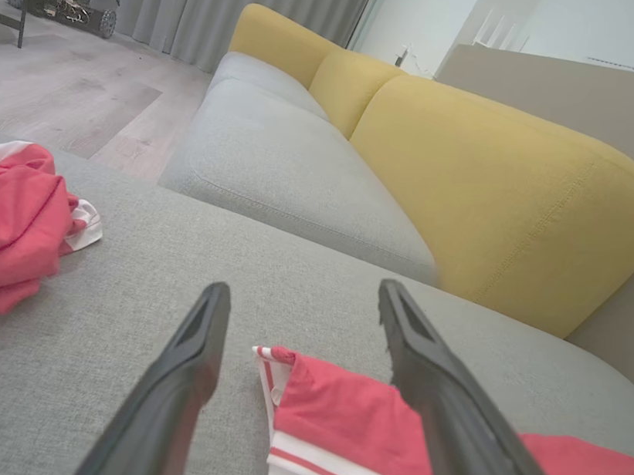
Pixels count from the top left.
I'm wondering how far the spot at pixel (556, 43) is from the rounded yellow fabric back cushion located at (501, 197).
Approx. 1234 millimetres.
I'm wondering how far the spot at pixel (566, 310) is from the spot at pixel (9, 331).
Approx. 906 millimetres.
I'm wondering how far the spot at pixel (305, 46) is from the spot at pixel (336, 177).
Approx. 2165 millimetres.
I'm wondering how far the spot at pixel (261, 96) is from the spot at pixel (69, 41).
Approx. 1719 millimetres.
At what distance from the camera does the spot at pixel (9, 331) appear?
Approx. 194 millimetres.
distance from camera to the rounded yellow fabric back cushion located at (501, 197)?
Approx. 764 millimetres.
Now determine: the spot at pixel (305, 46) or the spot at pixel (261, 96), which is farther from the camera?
The spot at pixel (305, 46).
